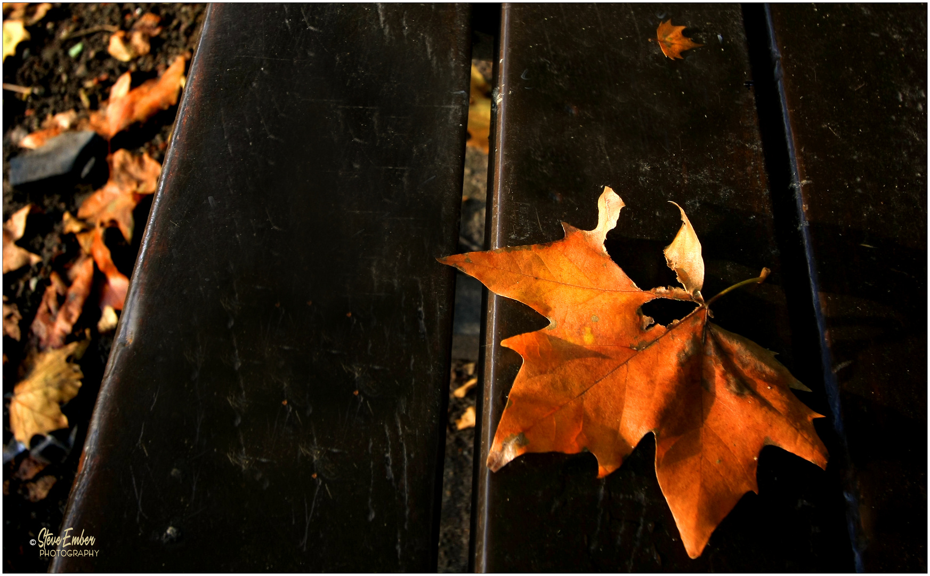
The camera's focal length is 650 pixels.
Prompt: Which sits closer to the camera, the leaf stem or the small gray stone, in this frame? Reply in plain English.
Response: The leaf stem is closer.

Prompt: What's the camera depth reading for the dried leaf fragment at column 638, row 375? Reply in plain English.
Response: Looks like 9.5in.

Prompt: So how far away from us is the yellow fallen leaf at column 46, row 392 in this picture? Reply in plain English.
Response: Close to 15.8in.

